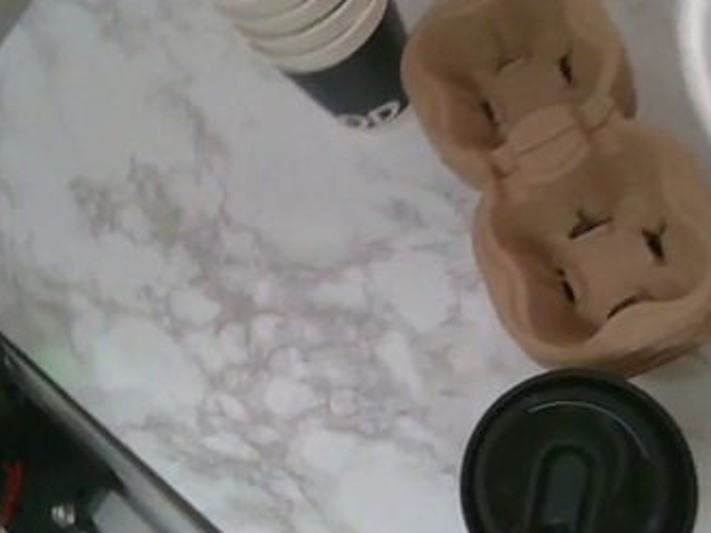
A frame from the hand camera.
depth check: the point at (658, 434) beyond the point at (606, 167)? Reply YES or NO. NO
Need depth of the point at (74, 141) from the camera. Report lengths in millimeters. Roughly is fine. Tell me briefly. Its depth is about 645 mm.
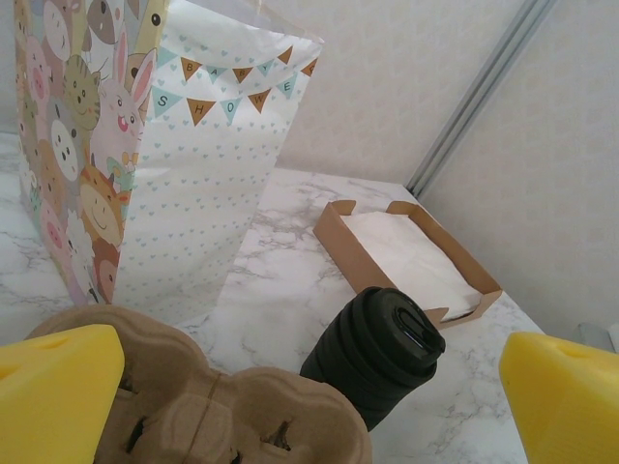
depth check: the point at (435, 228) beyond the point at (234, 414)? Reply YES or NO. YES
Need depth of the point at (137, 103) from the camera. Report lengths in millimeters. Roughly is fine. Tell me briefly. Its depth is about 194 mm.
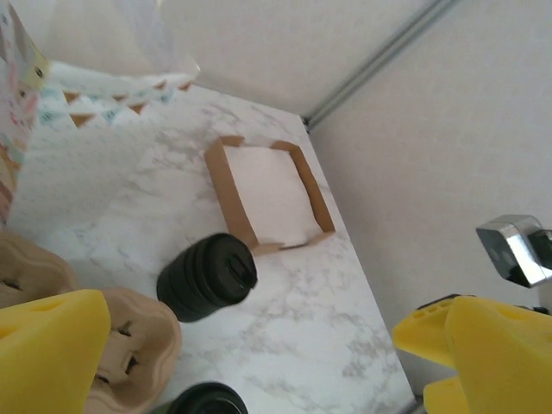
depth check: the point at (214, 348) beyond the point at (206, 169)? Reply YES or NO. NO
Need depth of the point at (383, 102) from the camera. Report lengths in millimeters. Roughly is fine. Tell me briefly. Its depth is about 812 mm.
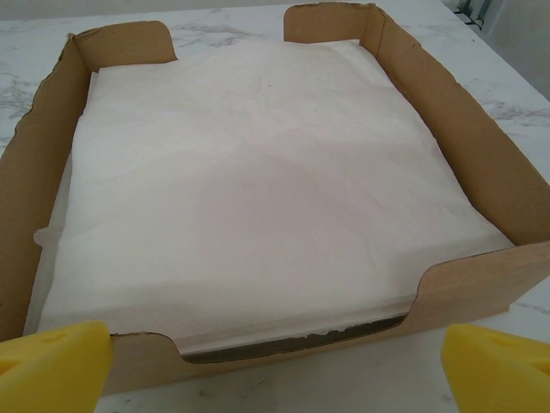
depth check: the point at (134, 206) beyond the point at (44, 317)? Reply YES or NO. YES
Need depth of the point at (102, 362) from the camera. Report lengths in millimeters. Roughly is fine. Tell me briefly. Its depth is about 91 mm.
